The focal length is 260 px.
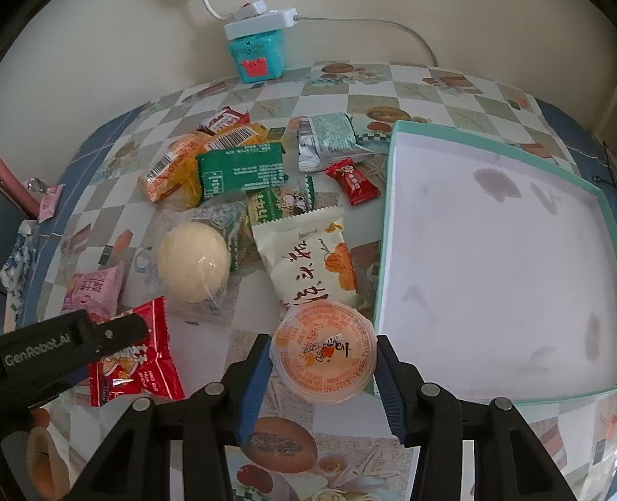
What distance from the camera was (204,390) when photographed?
7.0cm

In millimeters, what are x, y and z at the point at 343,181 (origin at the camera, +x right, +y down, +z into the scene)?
(29, -57, 205)

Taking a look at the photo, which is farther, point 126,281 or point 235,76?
point 235,76

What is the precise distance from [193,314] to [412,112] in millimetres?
322

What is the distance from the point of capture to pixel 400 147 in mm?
228

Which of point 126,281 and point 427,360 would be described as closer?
point 427,360

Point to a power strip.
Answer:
[260,24]

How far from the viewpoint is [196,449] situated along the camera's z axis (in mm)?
45

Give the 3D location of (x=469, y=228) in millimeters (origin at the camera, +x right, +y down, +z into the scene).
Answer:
(130, -20, 178)

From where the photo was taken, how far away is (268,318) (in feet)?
0.561

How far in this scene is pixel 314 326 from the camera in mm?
112

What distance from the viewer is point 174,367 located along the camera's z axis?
0.444ft

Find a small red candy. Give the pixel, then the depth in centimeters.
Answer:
(352, 182), 20.0 centimeters

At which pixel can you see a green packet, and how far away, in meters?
(240, 171), 0.198 meters

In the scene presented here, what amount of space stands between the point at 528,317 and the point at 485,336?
4.6cm

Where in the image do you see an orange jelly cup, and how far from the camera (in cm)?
[325,350], 10.5 cm

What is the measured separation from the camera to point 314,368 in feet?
0.335

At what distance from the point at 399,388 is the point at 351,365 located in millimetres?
31

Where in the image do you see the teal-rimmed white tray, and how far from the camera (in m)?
(502, 250), 0.165 m

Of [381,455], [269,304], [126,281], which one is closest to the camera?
[381,455]

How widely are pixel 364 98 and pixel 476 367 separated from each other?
0.323 m

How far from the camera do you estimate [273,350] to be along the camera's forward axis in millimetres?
110
